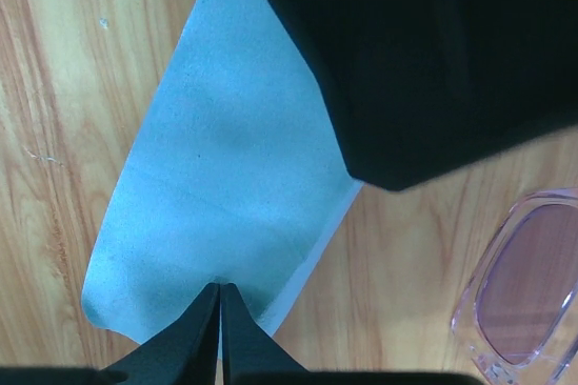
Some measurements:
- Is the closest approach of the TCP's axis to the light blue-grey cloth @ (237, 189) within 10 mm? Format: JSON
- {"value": false}
